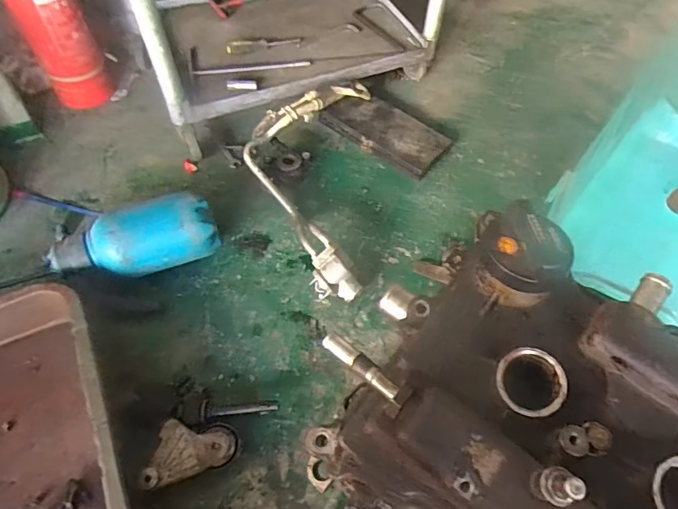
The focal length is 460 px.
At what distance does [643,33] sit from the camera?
147.4 centimetres

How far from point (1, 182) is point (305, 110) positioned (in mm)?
640

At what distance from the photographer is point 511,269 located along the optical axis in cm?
25.3

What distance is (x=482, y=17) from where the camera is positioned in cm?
139.9

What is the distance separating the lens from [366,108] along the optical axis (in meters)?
1.173

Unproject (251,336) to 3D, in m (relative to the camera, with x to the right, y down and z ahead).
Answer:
(-0.161, 0.153, 0.879)

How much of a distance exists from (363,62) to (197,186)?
1.637 feet

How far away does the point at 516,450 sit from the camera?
211 mm

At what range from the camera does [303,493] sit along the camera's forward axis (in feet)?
2.397

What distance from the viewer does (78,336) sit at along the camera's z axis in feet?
2.540

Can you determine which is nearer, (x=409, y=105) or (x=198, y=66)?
(x=198, y=66)

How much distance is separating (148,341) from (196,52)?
0.676 metres

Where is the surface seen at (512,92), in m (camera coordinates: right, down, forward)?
(0.493, -0.458, 1.260)

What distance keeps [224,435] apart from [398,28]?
1022 millimetres

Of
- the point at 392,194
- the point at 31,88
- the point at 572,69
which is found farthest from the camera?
the point at 572,69

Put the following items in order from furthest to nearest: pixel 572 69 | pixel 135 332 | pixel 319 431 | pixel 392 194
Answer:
pixel 572 69, pixel 392 194, pixel 135 332, pixel 319 431

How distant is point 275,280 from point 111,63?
27.85 inches

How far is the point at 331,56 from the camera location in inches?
44.89

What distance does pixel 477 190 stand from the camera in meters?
1.081

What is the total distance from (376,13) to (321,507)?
1142mm

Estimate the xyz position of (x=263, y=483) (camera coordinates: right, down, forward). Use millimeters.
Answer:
(-116, 356, 731)

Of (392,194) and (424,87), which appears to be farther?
(424,87)

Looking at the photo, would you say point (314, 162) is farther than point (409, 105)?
No
